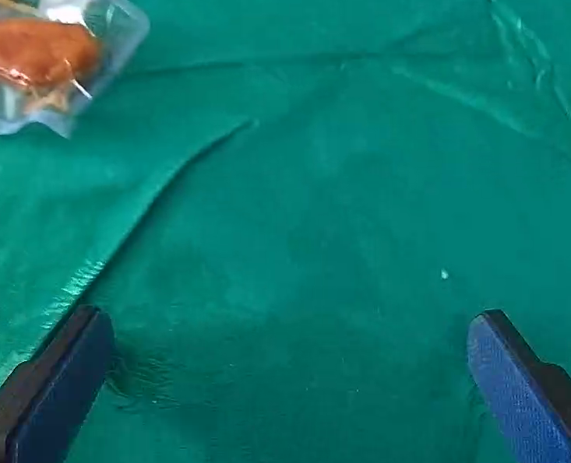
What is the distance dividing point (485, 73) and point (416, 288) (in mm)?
106

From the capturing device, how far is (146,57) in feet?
0.63

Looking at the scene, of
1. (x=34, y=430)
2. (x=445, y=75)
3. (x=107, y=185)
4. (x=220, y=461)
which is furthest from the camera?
(x=445, y=75)

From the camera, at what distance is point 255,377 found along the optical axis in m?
0.12

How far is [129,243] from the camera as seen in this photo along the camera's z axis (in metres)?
0.14

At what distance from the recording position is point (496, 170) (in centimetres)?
15.4

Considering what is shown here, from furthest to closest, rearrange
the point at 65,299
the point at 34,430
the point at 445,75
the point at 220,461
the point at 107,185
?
the point at 445,75 > the point at 107,185 > the point at 65,299 > the point at 220,461 > the point at 34,430

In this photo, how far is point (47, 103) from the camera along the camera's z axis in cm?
16.1

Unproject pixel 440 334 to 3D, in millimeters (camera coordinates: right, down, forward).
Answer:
(42, 29, 125)

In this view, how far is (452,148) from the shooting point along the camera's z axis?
0.525 ft

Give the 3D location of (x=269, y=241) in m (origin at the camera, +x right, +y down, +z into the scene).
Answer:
(-0.005, 0.003, 0.142)

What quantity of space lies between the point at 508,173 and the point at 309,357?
0.09 metres

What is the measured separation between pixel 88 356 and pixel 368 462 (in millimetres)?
71

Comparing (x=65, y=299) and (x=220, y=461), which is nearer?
(x=220, y=461)

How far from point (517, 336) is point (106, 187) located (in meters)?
0.13

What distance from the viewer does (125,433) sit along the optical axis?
0.11 m

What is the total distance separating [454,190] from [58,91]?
148 mm

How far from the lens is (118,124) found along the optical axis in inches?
6.68

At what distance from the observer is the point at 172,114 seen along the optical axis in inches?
6.76

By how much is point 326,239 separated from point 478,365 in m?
0.06

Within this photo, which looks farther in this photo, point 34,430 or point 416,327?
point 416,327

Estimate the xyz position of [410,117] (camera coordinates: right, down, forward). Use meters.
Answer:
(0.046, -0.041, 0.168)

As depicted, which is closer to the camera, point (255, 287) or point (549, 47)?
point (255, 287)
